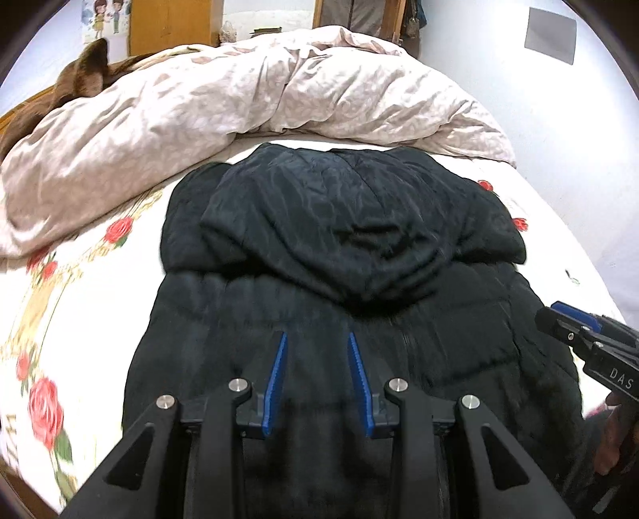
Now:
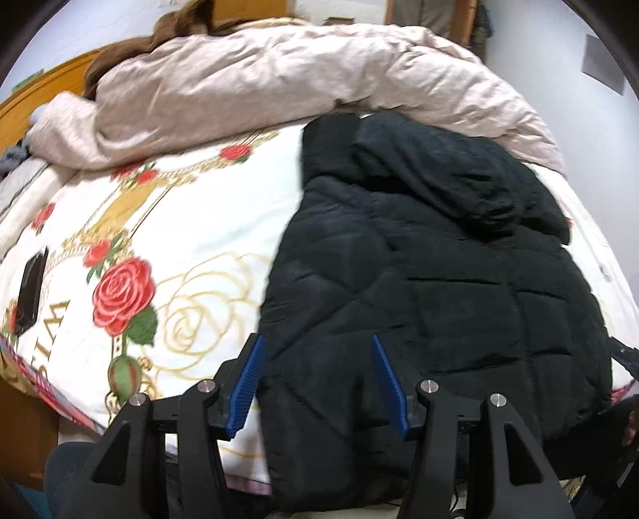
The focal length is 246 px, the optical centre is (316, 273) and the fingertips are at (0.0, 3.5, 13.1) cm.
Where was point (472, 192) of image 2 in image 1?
[365, 256]
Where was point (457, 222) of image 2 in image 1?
[344, 306]
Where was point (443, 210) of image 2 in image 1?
[323, 293]
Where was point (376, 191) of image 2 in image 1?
[237, 277]
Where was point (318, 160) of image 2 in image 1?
[169, 249]
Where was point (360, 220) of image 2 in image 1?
[202, 339]
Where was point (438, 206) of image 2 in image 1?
[315, 288]
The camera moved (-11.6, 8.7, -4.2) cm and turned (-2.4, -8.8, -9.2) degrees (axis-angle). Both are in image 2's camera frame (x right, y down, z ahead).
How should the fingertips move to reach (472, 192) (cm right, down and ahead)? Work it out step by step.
Same point in image 1: (365, 256)
Lens distortion: too large to triangulate
Depth by eye ≈ 24.8 cm
Right of the camera ≈ 19.4 cm
Down from the camera ≈ -10.0 cm
Offset = (right, down, depth) - fingertips = (19.4, -10.0, 24.8) - (0.0, 3.5, 13.1) = (19.4, -13.5, 11.7) cm
Between the fingers? no
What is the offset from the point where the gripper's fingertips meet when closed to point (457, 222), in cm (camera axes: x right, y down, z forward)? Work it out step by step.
Same point in image 1: (344, 306)
Lens distortion: too large to triangulate
Depth by eye ≈ 25.5 cm
Right of the camera ≈ 16.9 cm
Down from the camera ≈ -6.1 cm
Offset = (right, down, depth) - fingertips = (16.9, -6.1, 25.5) - (0.0, 3.5, 13.1) = (16.9, -9.6, 12.4) cm
Between the fingers? no
